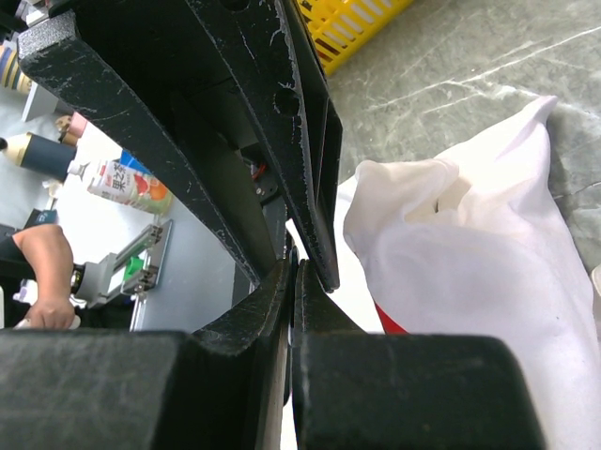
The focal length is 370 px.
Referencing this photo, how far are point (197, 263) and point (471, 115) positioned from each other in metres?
0.52

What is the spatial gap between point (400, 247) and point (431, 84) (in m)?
0.28

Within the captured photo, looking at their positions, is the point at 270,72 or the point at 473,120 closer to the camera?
the point at 270,72

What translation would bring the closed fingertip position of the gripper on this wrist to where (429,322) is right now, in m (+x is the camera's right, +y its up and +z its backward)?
(0.061, -0.027, -0.020)

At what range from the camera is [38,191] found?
235.9 cm

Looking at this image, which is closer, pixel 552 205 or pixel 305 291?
pixel 305 291

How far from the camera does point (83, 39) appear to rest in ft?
0.31

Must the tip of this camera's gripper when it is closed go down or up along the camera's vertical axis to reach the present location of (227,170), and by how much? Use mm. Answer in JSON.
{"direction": "up", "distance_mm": 41}

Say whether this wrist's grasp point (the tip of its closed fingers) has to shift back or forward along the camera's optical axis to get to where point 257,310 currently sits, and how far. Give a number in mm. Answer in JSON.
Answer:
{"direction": "back", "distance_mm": 57}

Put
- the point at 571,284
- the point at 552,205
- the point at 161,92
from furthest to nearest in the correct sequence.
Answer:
the point at 552,205 → the point at 571,284 → the point at 161,92

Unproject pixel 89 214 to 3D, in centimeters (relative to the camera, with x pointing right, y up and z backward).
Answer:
(-103.2, 4.3, -173.6)

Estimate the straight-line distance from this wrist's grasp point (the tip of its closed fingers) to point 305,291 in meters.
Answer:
0.04

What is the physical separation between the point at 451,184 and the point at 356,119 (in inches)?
8.79

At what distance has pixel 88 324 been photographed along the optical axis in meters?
1.04

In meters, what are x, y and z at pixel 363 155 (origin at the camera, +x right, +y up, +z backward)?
(0.065, 0.079, -0.431)

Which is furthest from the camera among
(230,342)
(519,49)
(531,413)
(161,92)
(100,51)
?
(519,49)

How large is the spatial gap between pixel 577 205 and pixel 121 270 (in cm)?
107.3

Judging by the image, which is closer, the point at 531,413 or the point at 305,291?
the point at 531,413

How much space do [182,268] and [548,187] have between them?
638mm

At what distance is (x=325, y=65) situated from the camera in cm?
52.6

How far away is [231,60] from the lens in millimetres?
103

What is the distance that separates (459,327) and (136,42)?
0.545 ft

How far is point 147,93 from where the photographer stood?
0.377 feet

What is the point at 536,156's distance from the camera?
23.5 cm

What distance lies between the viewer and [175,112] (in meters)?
0.13

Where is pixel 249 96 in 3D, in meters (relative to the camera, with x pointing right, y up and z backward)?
(-0.018, 0.039, -0.112)

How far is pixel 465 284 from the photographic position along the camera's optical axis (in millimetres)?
168
